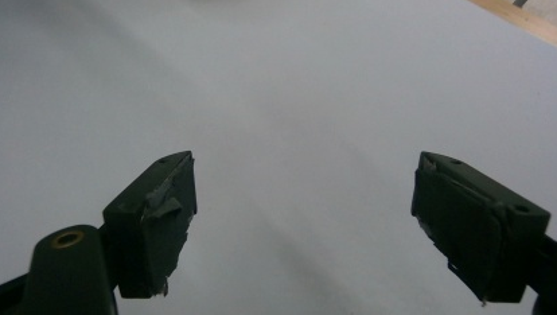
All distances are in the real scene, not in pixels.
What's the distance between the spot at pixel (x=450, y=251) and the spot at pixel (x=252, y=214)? 10.4 centimetres
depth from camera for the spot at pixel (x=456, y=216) 7.8 centimetres
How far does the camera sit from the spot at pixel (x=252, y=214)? 16.4 centimetres
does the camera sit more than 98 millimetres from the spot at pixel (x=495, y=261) no
